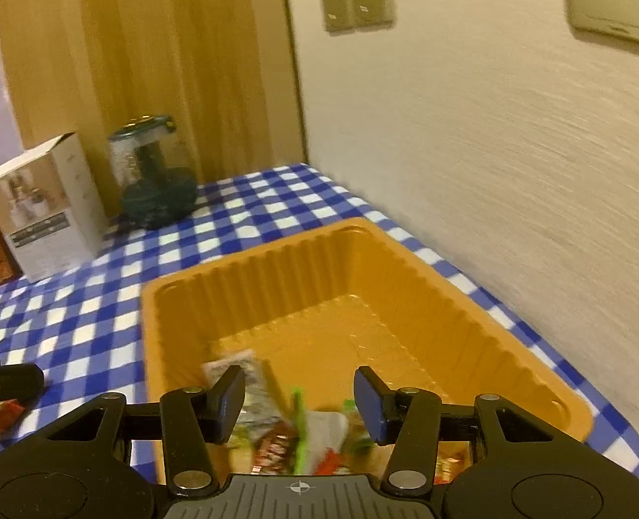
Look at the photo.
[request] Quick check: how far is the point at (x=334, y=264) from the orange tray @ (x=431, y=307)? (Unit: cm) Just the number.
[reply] 11.3
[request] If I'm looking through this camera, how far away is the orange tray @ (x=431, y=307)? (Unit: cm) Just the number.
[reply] 25.8
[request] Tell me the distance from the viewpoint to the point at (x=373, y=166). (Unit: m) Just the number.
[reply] 0.490
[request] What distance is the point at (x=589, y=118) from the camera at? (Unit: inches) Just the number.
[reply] 7.3
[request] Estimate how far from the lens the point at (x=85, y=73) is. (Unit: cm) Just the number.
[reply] 46.2
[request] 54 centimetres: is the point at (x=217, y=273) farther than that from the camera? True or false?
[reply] False.
